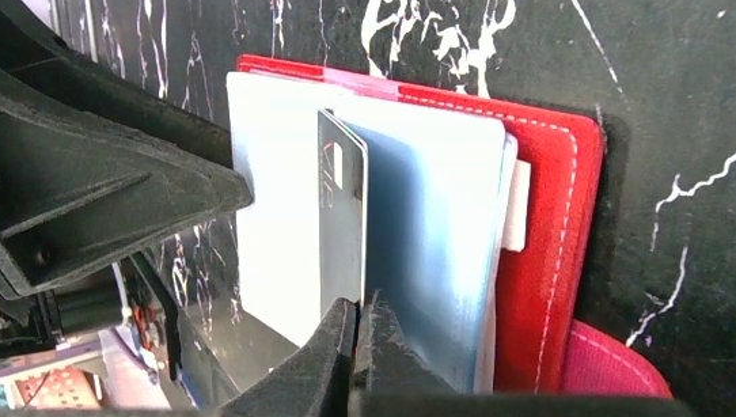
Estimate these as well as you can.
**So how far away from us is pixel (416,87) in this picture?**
around 0.148 m

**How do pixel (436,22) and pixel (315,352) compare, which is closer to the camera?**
pixel (315,352)

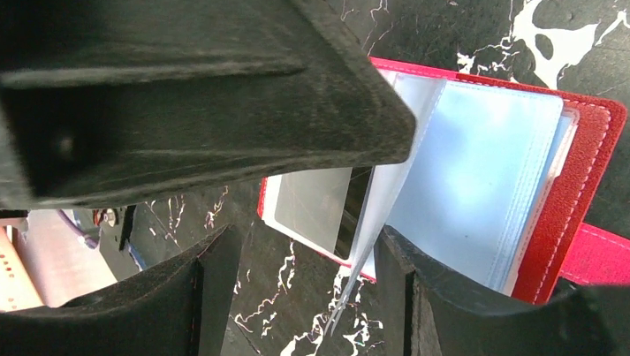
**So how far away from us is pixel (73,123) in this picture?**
around 0.073 m

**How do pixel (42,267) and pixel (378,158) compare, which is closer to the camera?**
pixel (378,158)

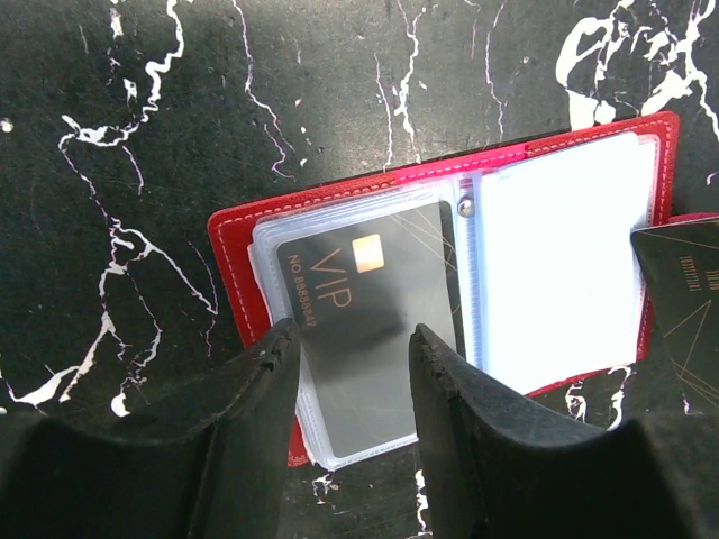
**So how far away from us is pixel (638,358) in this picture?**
around 0.210 m

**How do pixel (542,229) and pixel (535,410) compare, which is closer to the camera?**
pixel (535,410)

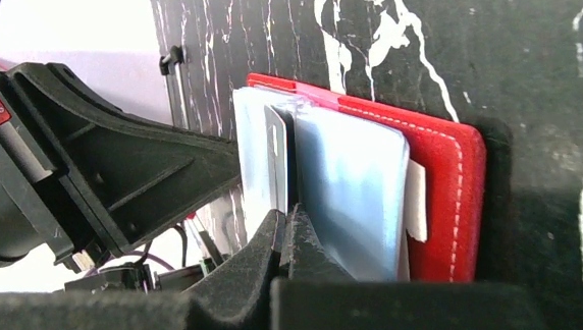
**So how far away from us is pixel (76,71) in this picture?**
around 0.671 m

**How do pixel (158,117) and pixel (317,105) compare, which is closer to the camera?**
pixel (317,105)

